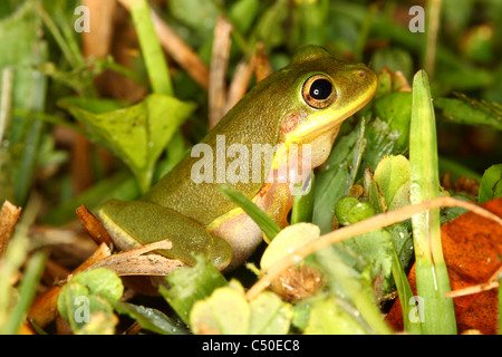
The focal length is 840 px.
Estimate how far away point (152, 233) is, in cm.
9.0
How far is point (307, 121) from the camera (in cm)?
9.3
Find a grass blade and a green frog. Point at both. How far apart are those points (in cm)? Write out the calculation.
Grass blade: at (427, 220), depth ≈ 7.7 cm
Green frog: at (238, 135), depth ≈ 9.3 cm
Difference across the image ≈ 2.0 cm
Depth difference = 9.3 - 7.7 = 1.6 cm
Distance = √(difference across the image² + depth difference²) = √(2.0² + 1.6²) = 2.6 cm
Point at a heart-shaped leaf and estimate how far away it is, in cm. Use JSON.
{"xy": [134, 129], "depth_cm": 10.0}
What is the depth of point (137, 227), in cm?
8.9
